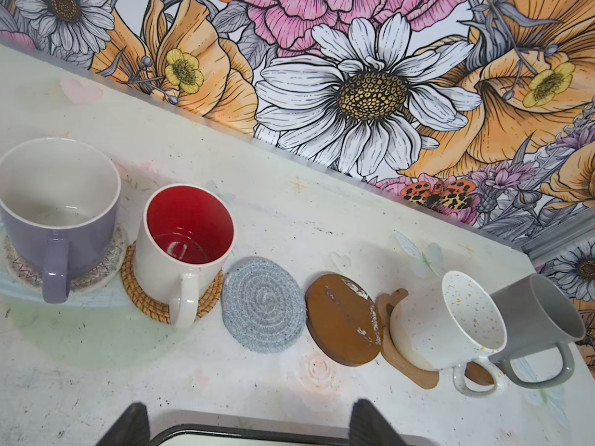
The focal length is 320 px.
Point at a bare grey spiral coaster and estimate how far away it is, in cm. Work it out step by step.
Pixel: (261, 294)
Opposite edges: (259, 257), (267, 352)
Size in pixels = √((267 - 259)² + (352 - 257)²) = 95 px
Actual size ≈ 10.7 cm
Depth = focal length · actual size / size in pixels = 320 · 10.7 / 95 = 36.0 cm
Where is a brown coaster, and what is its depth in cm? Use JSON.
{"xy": [345, 328], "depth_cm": 39.2}
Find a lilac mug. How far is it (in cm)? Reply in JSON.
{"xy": [56, 184], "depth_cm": 30.1}
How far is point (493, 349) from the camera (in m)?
0.342
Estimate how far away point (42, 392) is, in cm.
25.4
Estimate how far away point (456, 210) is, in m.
0.694
